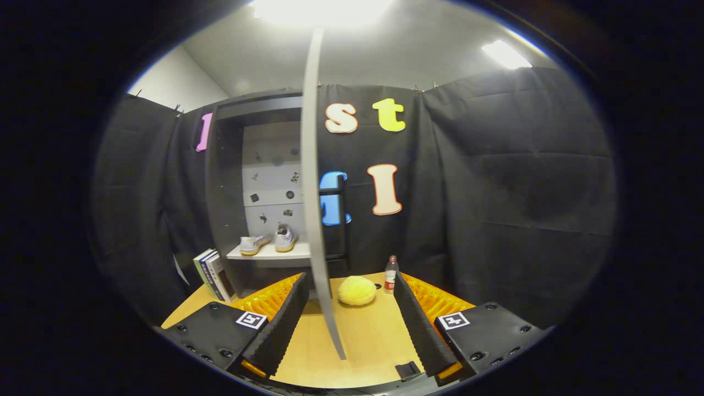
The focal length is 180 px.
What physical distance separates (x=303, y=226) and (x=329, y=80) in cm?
111.2

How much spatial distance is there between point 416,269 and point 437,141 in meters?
0.91

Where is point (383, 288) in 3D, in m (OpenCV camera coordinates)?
(0.131, 0.481, 0.814)

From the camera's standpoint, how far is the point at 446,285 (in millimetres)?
925

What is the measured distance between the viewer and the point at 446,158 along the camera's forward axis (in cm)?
91.9

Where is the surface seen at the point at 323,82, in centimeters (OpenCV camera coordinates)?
(-22.8, -95.8, 94.3)

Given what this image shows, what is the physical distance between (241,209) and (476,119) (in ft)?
4.17

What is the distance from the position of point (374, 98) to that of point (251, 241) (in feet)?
3.70

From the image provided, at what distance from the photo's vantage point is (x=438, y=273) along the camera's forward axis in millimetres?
983

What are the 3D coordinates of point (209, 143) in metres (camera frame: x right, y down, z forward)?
(-0.474, -0.229, 0.400)

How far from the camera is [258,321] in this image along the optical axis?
62 millimetres

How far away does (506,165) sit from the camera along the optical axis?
0.61m

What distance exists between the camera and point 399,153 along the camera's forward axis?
991 millimetres

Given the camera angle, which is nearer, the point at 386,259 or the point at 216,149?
the point at 216,149

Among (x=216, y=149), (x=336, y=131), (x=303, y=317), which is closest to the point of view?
(x=216, y=149)

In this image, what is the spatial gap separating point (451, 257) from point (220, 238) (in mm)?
1111

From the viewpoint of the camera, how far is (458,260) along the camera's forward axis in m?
0.85

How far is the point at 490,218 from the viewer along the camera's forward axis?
70.3 centimetres

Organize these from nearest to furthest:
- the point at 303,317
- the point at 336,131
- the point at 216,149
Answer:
the point at 216,149 < the point at 303,317 < the point at 336,131

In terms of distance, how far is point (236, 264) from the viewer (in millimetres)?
560

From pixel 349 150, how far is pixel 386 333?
99.8 cm

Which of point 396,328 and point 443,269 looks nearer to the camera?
point 396,328

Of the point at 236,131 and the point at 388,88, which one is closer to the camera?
the point at 236,131
